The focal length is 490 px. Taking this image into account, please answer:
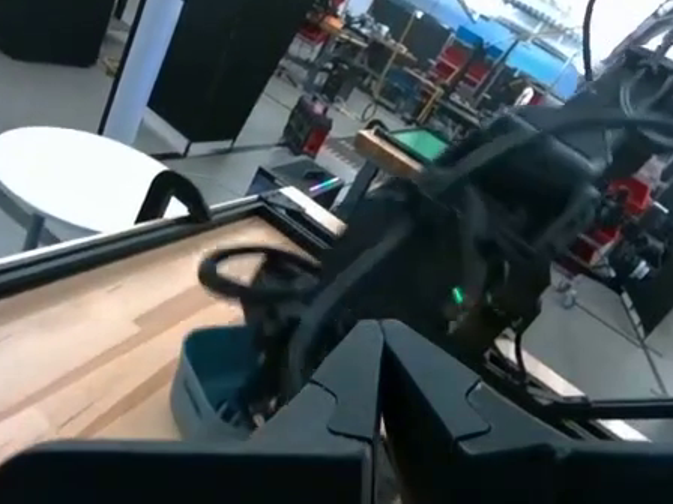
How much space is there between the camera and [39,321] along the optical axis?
38.8 cm

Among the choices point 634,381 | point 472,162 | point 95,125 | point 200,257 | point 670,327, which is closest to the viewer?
point 472,162

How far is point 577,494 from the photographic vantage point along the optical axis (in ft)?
0.117

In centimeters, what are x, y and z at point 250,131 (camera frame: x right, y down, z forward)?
(-71.8, -100.4, 406.1)

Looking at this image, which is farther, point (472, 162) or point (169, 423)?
point (169, 423)

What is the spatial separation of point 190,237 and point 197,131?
2.756 metres

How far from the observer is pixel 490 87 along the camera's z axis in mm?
4866

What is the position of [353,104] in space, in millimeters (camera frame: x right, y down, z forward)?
(186, -1596, 5273)

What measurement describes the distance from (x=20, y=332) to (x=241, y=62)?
299.0 centimetres

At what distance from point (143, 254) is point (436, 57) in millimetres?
5041

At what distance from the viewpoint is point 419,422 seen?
2.86 inches

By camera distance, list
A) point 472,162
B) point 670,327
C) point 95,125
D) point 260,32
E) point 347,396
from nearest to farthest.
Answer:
point 347,396 → point 472,162 → point 95,125 → point 260,32 → point 670,327

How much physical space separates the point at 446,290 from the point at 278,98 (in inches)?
206.77

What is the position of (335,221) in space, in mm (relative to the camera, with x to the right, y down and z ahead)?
(-1, -54, 866)

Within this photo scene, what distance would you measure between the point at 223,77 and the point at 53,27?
1.112 m

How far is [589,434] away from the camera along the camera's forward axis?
65.4 centimetres

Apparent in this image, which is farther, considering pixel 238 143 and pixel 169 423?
pixel 238 143

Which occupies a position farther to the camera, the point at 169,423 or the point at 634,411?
the point at 634,411

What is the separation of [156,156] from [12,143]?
2006mm

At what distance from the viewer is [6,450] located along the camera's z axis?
0.979ft

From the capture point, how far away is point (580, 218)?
0.865 feet

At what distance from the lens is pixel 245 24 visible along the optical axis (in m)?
2.877

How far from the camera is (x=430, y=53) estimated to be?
5.012m
